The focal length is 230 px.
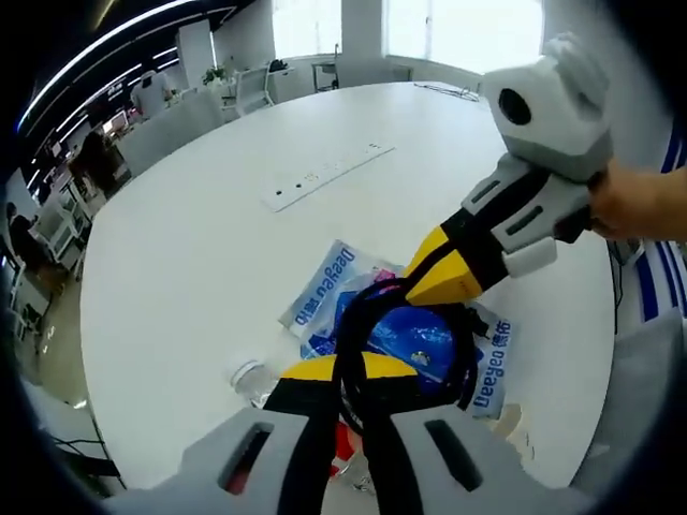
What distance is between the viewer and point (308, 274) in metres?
0.241

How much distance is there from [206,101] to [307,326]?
0.967 m

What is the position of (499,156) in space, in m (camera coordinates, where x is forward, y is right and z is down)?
(0.453, 0.389, -0.257)

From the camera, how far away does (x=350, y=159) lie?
15.51 inches

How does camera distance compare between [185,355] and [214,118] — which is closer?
[185,355]

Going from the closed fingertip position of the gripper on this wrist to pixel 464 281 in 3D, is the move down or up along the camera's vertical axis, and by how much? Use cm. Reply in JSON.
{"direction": "up", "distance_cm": 3.6}

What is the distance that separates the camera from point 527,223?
93mm

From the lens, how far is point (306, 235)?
0.276 m

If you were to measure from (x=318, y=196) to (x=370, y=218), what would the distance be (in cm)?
8.9

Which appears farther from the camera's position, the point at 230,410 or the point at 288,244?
the point at 288,244

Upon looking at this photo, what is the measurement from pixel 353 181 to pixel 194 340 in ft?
1.027

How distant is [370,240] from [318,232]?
66 millimetres

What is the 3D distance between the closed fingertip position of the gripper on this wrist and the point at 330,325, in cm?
5.1

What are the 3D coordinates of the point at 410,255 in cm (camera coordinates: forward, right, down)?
(25.6, 7.0, 0.1)

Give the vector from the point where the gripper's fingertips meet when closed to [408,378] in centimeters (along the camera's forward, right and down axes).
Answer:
(-4.7, 2.5, -0.2)

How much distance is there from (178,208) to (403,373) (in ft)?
1.455

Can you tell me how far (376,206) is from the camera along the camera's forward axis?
0.309 m

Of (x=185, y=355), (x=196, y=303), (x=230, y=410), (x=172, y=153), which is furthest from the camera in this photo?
(x=172, y=153)

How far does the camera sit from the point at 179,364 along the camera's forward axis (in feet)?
0.553

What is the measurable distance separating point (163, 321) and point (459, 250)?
0.312 m

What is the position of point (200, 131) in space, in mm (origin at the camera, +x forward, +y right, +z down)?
(644, -589, -485)

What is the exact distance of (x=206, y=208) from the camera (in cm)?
32.0

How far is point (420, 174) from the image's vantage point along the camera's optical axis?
365 millimetres

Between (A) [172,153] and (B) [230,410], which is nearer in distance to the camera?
(B) [230,410]

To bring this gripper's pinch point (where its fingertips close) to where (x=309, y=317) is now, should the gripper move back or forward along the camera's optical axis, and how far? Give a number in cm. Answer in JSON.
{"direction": "forward", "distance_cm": 7.3}

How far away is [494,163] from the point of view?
16.50 inches

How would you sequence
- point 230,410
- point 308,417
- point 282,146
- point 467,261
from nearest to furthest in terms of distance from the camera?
point 308,417 < point 467,261 < point 230,410 < point 282,146
